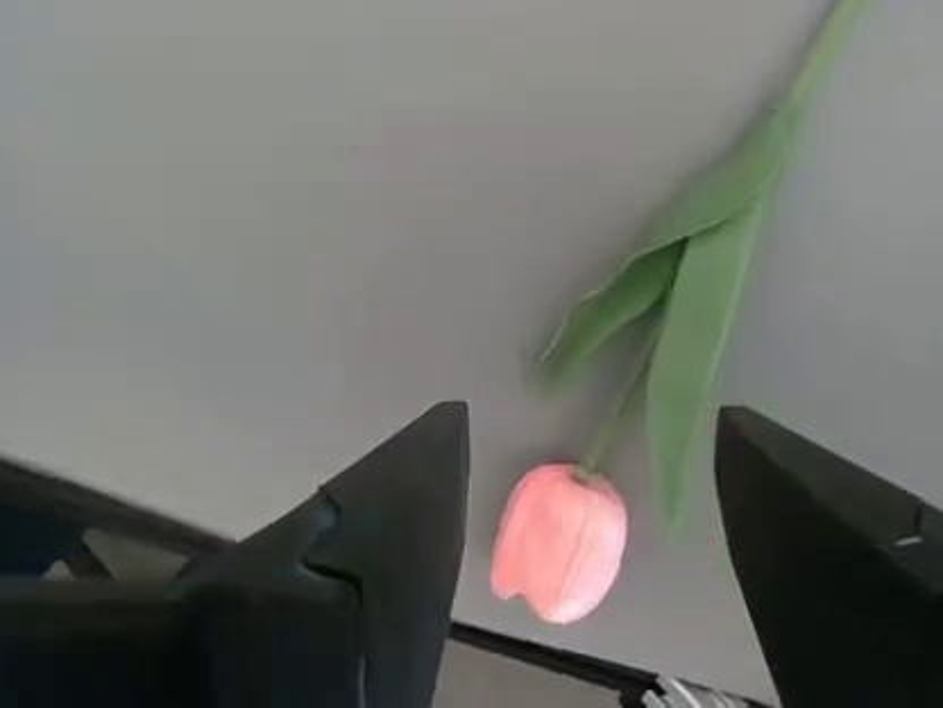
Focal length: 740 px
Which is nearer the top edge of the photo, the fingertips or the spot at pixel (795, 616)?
the fingertips
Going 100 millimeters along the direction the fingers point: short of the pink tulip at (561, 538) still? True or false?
false
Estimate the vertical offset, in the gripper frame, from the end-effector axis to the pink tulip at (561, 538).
down by 79 millimeters
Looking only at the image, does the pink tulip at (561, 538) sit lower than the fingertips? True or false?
true
